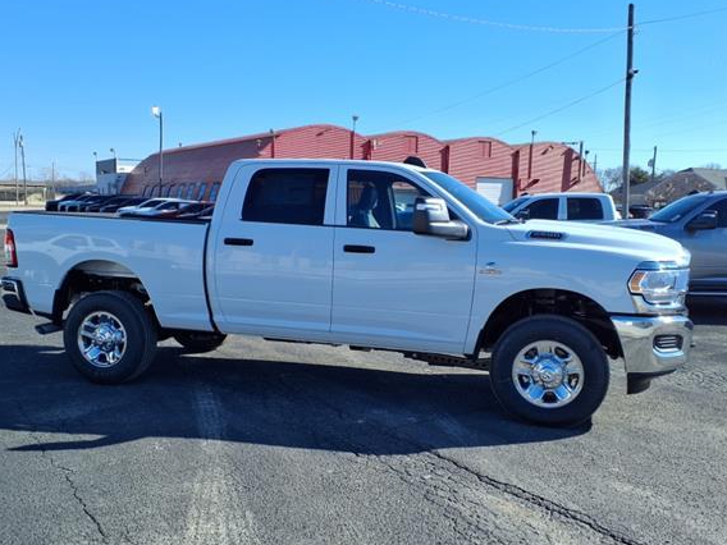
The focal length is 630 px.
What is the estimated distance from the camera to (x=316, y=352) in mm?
7233

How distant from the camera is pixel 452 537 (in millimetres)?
3241

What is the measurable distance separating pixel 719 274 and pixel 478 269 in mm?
6348

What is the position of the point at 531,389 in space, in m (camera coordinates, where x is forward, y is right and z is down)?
(4.88, 1.30, 0.90)

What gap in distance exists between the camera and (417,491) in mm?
3749

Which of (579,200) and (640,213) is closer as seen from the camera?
(579,200)

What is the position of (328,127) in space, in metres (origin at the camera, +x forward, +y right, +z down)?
(41.63, -2.35, -9.68)

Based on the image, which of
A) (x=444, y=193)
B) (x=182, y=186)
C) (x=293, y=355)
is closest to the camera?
(x=444, y=193)

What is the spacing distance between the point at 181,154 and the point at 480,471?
57.8m

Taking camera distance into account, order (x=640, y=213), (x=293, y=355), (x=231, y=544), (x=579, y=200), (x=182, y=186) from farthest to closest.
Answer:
(x=182, y=186) → (x=640, y=213) → (x=579, y=200) → (x=293, y=355) → (x=231, y=544)

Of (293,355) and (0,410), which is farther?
(293,355)

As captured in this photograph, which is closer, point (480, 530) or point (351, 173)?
point (480, 530)

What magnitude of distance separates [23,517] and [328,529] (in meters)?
1.67

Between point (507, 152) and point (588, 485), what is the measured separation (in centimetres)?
4552

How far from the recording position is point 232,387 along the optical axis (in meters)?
5.83

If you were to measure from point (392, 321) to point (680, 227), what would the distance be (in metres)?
6.51

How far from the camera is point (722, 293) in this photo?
9.44 metres

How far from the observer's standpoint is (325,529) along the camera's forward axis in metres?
3.30

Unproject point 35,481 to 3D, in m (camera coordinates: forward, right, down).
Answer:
(3.81, -2.02, 1.29)

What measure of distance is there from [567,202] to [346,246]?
8.98 metres

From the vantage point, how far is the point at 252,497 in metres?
3.65

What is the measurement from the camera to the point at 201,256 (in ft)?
18.0

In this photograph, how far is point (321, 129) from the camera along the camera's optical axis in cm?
4152
